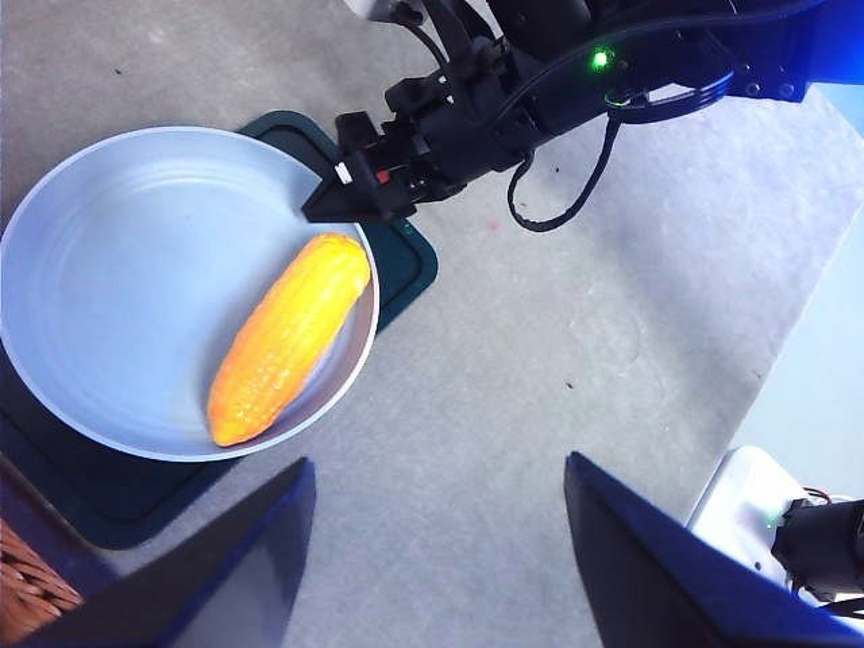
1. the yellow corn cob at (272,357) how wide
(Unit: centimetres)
4.4 cm or so.
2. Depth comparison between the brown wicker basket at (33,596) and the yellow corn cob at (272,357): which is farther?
The yellow corn cob is the more distant one.
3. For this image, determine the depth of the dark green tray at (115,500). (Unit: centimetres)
32.1 cm.
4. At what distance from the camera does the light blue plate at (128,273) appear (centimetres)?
It's roughly 35.9 cm from the lens.
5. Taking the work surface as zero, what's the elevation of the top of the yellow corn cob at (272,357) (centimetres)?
Its top is 5.5 cm up.
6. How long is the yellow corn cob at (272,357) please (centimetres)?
Looks like 13.7 cm.
